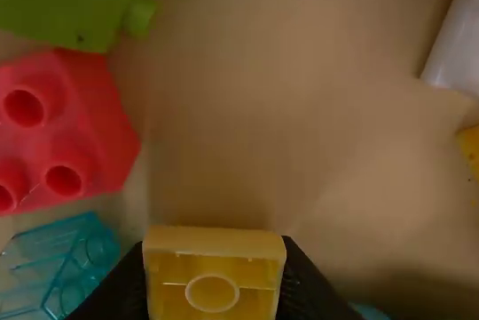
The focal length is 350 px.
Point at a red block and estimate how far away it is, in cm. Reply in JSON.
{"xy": [42, 129], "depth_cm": 6.9}
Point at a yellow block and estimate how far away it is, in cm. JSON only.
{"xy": [213, 292], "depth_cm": 8.5}
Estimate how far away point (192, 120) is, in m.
0.09
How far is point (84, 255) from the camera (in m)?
0.09
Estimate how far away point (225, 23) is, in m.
0.08
